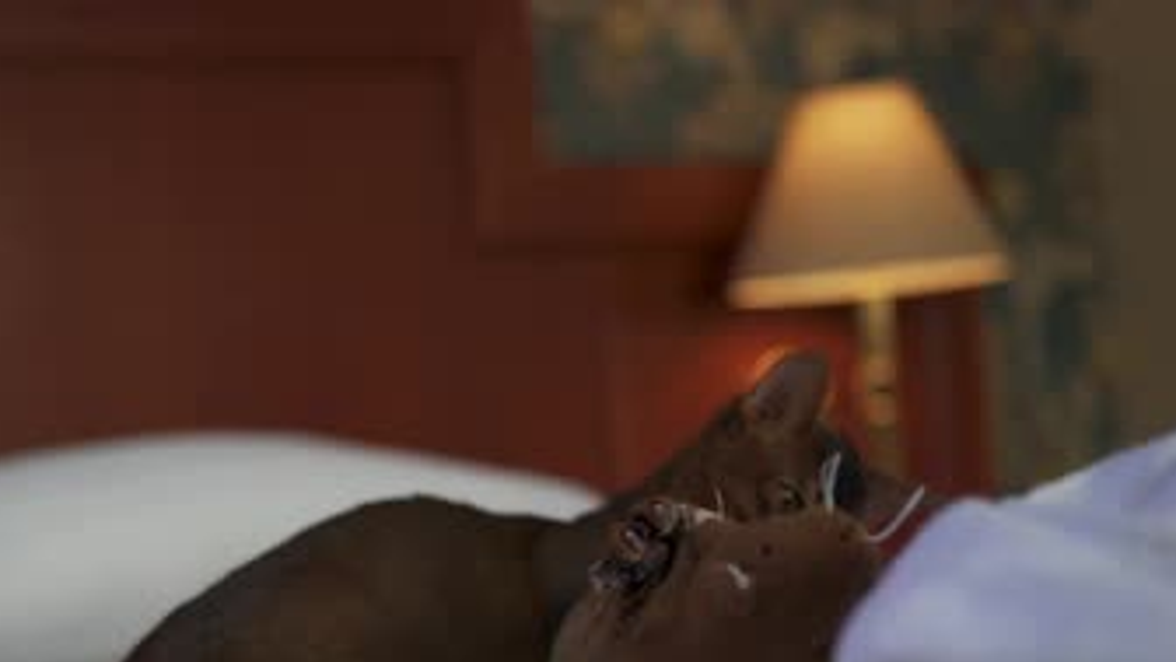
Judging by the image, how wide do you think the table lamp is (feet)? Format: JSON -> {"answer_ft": 0.8}
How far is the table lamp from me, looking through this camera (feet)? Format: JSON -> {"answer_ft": 9.9}
